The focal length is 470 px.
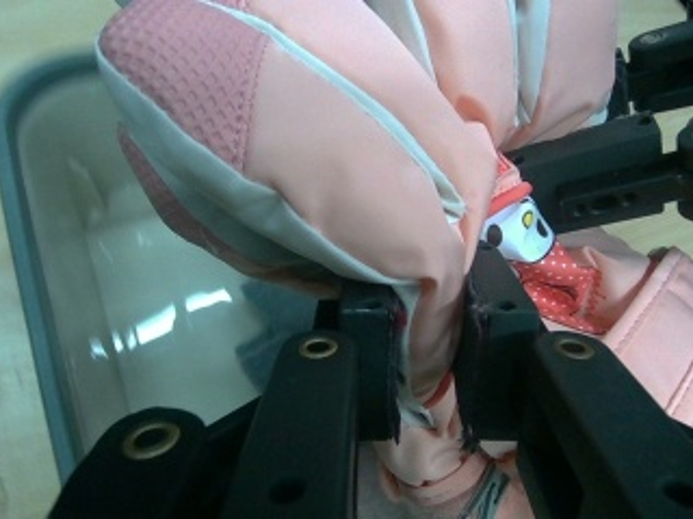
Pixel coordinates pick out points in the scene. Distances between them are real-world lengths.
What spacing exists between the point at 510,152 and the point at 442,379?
0.166 feet

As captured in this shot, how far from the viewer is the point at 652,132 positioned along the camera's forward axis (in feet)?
0.268

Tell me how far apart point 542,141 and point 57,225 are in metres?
0.190

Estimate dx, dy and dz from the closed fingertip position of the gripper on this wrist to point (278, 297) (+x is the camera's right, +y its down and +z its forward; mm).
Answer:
(-53, 13, 147)

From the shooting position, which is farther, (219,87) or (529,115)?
(529,115)

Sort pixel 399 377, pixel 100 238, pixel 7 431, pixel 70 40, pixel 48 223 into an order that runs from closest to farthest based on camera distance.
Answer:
pixel 399 377 → pixel 48 223 → pixel 7 431 → pixel 100 238 → pixel 70 40

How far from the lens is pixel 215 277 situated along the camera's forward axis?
257 mm

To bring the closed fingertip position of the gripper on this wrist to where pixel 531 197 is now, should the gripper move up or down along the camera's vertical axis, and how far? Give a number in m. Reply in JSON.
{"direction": "up", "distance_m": 0.020}

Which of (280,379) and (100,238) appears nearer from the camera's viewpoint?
(280,379)

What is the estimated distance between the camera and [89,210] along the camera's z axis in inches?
9.71

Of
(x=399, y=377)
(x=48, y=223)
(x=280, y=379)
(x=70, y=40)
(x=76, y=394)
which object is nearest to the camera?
(x=280, y=379)

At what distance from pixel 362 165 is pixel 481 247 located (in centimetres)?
3.6

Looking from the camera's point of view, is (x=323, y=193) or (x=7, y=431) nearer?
(x=323, y=193)

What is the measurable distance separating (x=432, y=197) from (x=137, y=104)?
47 millimetres

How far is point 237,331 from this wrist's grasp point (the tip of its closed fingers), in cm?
15.6

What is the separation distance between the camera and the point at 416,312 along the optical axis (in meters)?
0.085

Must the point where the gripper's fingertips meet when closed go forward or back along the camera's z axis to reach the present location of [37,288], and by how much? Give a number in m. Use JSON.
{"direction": "forward", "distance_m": 0.043}

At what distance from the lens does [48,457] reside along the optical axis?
0.694ft

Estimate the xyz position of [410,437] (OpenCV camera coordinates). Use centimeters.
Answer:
(1.3, 3.6, 9.4)

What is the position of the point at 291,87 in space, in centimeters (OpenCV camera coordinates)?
(-0.8, -2.6, 7.1)

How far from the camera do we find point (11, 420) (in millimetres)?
216

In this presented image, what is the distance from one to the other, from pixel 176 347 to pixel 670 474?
0.225m

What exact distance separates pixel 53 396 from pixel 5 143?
0.093 metres

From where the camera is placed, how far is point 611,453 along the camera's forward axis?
47mm

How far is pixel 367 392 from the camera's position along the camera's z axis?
3.12 inches

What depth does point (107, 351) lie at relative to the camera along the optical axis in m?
0.220

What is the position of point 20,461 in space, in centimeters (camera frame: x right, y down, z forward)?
(-14.0, 8.7, 21.0)
